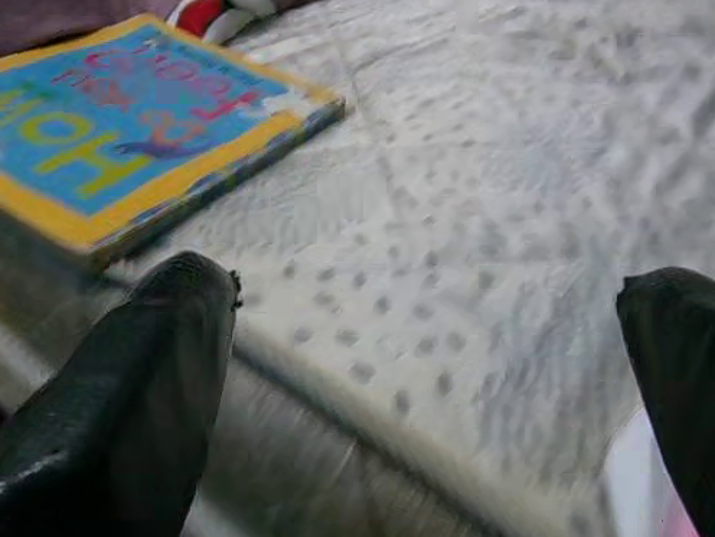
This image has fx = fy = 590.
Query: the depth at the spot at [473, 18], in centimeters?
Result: The distance from the camera to the spot at [473, 18] is 50.3 cm.
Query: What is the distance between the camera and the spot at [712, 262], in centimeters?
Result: From the viewpoint of this photo, the spot at [712, 262] is 25.3 cm away.
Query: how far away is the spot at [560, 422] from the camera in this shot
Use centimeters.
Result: From where the picture was taken, the spot at [560, 422] is about 18.9 cm away.
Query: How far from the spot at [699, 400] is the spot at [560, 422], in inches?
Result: Between the spot at [560, 422] and the spot at [699, 400], the distance is 4.7 in.
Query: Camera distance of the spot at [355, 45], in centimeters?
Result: The range from the camera to the spot at [355, 45] is 44.1 cm.
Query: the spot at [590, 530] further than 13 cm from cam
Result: Yes
